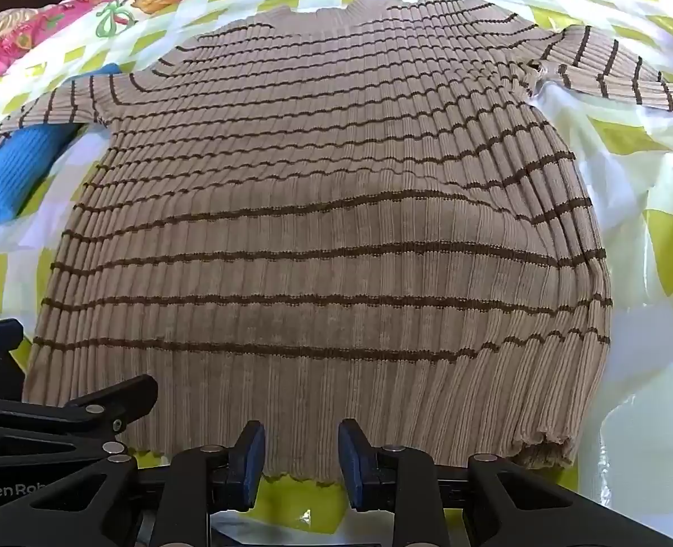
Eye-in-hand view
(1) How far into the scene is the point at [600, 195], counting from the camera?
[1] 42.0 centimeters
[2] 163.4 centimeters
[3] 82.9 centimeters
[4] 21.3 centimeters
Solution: [4] 21.3 centimeters
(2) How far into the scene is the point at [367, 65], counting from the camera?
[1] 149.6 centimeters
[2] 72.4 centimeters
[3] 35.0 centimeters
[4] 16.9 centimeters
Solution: [3] 35.0 centimeters
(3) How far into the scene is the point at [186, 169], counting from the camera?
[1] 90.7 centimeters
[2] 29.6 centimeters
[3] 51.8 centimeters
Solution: [2] 29.6 centimeters
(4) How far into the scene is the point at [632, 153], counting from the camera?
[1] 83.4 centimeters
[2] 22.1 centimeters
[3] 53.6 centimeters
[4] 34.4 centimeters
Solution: [2] 22.1 centimeters
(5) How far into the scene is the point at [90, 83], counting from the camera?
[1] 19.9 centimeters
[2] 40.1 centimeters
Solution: [2] 40.1 centimeters
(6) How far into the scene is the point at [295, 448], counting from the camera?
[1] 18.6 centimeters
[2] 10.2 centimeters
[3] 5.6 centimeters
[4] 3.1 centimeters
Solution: [1] 18.6 centimeters
